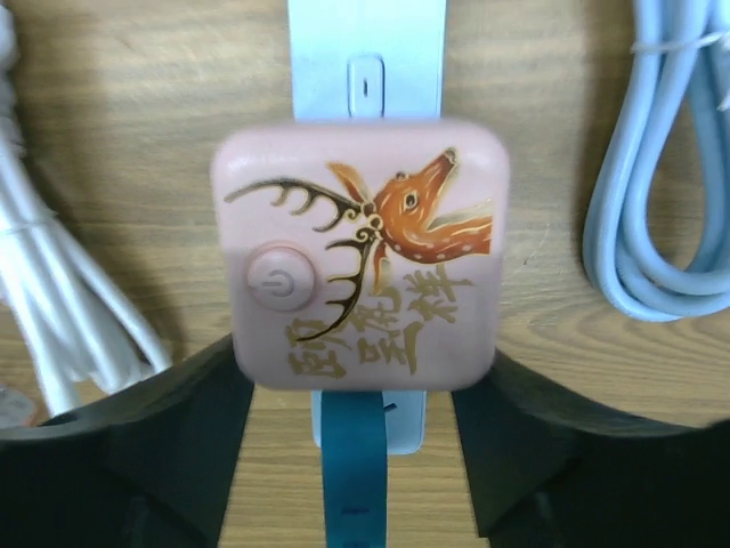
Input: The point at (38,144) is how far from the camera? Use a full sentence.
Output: In this image, the depth of the point at (38,144) is roughly 166 mm.
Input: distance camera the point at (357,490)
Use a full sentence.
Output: The point at (357,490) has a depth from the camera of 124 mm.
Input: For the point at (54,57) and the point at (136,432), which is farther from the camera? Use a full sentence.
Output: Comparing the point at (54,57) with the point at (136,432), the object at greater depth is the point at (54,57).
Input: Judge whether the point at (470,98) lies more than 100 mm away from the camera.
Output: Yes
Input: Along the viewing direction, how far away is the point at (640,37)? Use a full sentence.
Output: The depth of the point at (640,37) is 130 mm.
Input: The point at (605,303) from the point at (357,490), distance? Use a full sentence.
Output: The actual distance between the point at (605,303) and the point at (357,490) is close to 127 mm.
